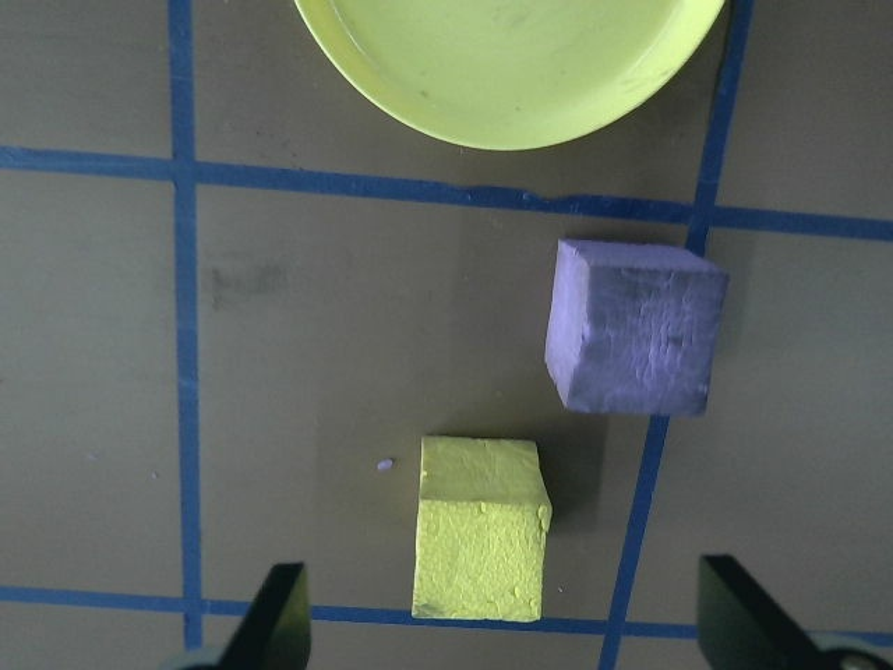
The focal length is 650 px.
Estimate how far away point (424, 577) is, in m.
0.28
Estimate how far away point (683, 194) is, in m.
0.30
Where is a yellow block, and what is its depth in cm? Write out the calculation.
Location: (484, 508)
Endpoints: (478, 618), (488, 441)
Apparent size = √((488 - 478)² + (618 - 441)²) = 177 px
Physical size ≈ 8.3 cm
Depth = focal length × physical size / apparent size = 650 × 8.3 / 177 = 30.5 cm
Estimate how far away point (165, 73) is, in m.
0.28
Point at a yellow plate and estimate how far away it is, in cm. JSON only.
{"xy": [476, 73], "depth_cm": 27.9}
